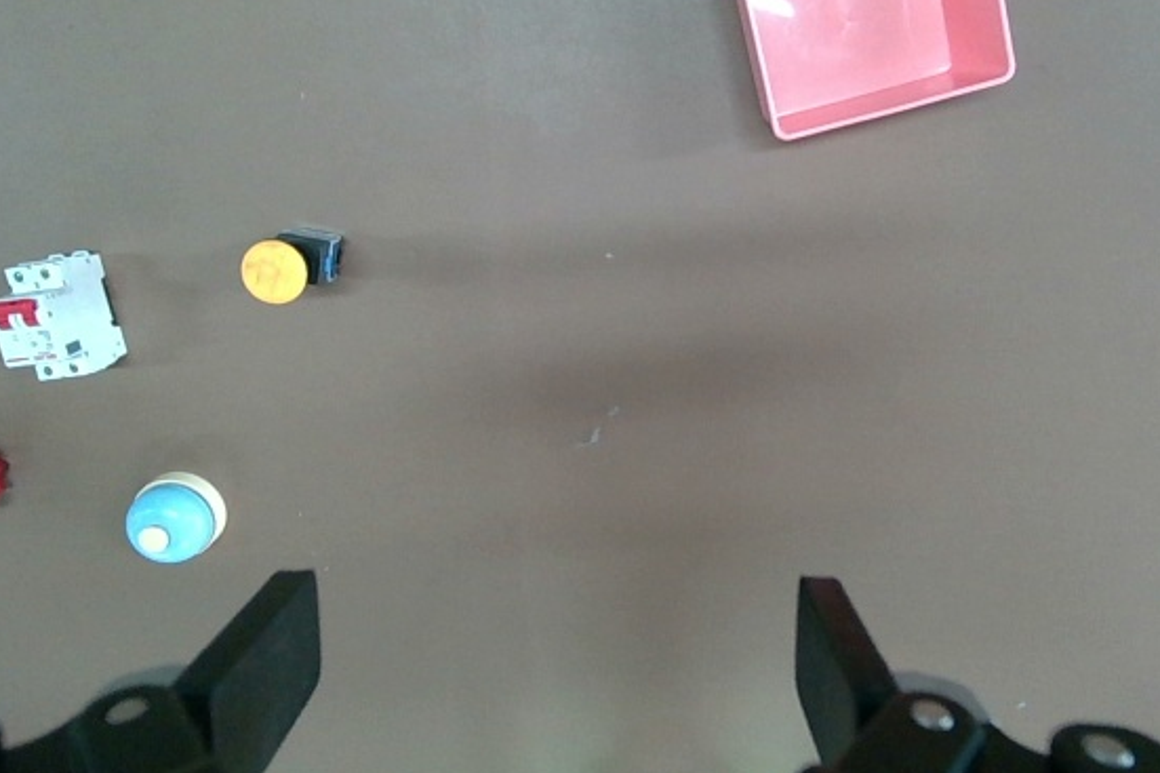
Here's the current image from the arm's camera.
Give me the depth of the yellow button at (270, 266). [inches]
~19.2 inches

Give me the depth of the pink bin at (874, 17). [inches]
~20.7 inches

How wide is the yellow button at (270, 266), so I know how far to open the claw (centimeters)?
~3.9 centimeters

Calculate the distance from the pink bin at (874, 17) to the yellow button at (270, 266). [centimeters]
~41.0 centimeters

